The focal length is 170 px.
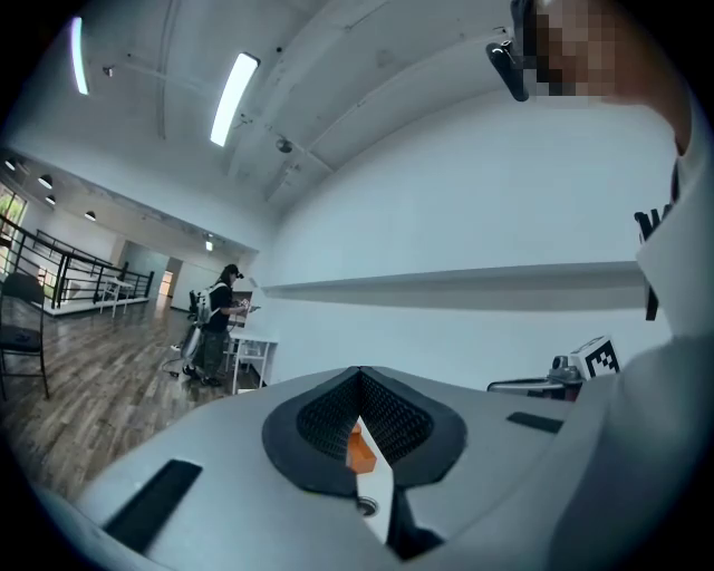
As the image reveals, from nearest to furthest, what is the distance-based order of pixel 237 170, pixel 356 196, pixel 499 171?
pixel 499 171 < pixel 356 196 < pixel 237 170

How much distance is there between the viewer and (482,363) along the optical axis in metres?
0.648

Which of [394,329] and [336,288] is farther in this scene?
[336,288]

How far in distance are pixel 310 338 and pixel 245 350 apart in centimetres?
98.2

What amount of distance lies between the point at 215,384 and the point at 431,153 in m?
3.342

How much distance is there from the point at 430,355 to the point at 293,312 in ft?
5.218

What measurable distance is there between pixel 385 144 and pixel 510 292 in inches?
67.78

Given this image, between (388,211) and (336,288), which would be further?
(336,288)

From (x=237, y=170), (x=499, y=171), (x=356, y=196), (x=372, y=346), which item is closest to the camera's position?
(x=499, y=171)

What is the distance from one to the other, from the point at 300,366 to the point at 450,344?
4.680ft

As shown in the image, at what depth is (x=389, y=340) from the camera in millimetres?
1016

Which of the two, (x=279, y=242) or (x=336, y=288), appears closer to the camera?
(x=336, y=288)

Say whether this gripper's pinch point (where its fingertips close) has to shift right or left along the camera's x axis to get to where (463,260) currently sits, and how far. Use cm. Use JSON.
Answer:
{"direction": "right", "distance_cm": 46.6}

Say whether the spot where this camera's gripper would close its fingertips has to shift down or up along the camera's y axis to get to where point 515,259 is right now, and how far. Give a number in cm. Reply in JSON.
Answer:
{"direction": "up", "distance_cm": 16.1}

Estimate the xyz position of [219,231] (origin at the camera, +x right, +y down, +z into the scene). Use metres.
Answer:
(-2.332, -0.903, 2.250)

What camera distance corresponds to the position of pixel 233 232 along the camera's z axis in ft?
7.975

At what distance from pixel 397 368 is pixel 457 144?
1525 millimetres

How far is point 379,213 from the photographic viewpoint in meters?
1.158

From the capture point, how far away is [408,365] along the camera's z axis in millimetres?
891

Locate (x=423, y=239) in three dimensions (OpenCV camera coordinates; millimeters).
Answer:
(346, -252, 864)

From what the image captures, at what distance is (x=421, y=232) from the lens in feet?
2.901

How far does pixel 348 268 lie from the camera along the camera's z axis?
3.968 feet

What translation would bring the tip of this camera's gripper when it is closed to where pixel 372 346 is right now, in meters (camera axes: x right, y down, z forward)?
(0.076, 0.355, 0.979)

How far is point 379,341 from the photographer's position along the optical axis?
1.060m

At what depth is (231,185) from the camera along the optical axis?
2.321 m

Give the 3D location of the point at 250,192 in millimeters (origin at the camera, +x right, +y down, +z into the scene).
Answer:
(-2043, -1751, 2592)

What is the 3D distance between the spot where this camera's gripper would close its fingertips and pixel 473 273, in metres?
0.804
